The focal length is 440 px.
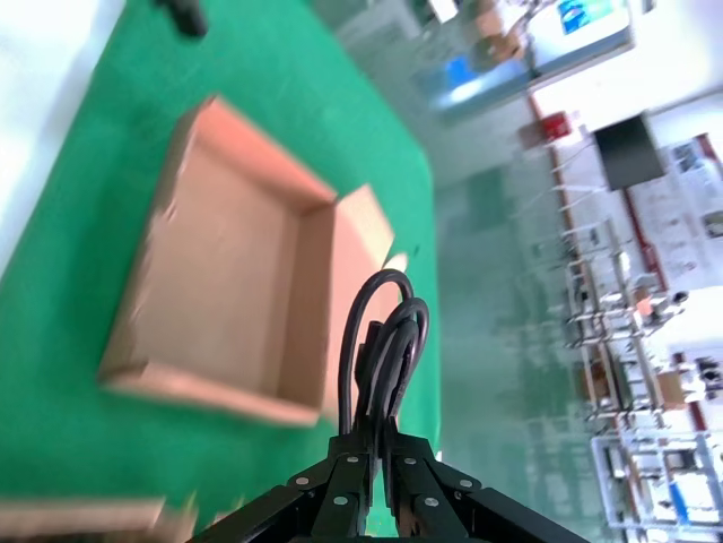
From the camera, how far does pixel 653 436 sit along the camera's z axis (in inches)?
153.94

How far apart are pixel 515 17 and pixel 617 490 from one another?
492.7cm

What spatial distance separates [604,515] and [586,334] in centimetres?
168.8

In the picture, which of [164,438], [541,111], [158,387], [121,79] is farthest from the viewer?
[541,111]

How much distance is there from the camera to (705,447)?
3.706 metres

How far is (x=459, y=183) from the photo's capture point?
3.488 m

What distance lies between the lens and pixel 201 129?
405 mm

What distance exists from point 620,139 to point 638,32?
4.050ft

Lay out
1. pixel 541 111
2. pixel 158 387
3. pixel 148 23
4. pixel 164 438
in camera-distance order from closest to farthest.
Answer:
pixel 158 387 → pixel 164 438 → pixel 148 23 → pixel 541 111

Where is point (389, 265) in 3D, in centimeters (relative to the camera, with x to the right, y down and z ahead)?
(3.7, -1.2, 64.9)

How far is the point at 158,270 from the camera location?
0.354 meters

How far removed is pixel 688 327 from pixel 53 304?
17.000ft

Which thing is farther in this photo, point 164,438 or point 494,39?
point 494,39

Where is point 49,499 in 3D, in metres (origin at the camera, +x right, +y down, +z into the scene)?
(-0.187, 0.134, 0.260)

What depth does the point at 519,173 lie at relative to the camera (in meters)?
4.736

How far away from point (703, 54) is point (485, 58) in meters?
2.465

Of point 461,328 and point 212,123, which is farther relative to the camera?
point 461,328

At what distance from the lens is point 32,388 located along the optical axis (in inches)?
10.54

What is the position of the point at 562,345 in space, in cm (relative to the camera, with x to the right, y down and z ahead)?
(192.6, 70.0, 427.7)

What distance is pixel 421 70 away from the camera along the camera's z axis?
3675 mm

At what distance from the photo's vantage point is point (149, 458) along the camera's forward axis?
0.312 metres

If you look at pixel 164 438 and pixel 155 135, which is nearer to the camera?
pixel 164 438

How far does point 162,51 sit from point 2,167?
0.196 meters
